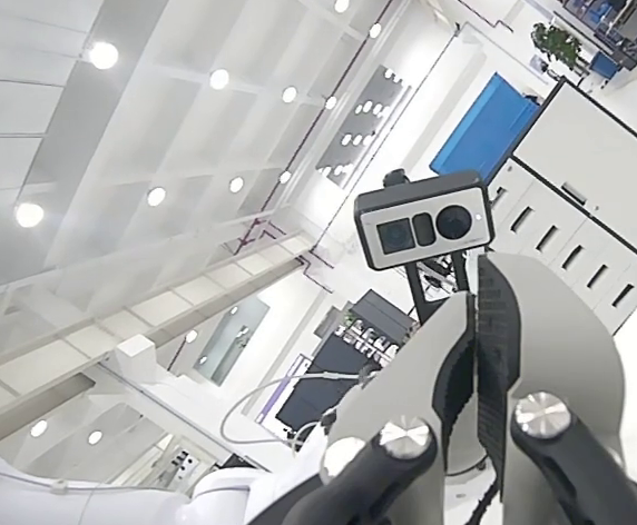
Q: camera to pixel [636, 333] distance pls
Give it in m. Return JSON.
A: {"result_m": 0.48}
Q: If I'm looking through this camera, how far away is pixel [570, 150] (m)? Return JSON.
A: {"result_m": 1.73}
Q: If you stretched a string from pixel [570, 150] straight to pixel [261, 219], how long would it be (m)? Return JSON.
A: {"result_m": 5.36}
Q: What's the depth of pixel [380, 508] in this frame (m)? Return JSON.
A: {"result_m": 0.08}
Q: In this picture, how far from the camera is pixel [261, 219] (m)? Return JSON.
A: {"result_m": 6.89}
